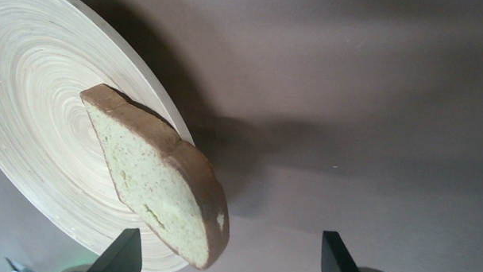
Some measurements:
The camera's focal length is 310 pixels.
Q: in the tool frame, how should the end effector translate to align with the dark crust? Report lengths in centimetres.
left by 3.5, then up by 3.9
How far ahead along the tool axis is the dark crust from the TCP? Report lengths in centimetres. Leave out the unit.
2.8
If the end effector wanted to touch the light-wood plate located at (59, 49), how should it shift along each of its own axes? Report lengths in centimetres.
left by 14.5, then up by 11.1, then forward by 9.5
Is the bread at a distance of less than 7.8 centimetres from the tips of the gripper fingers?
Yes.
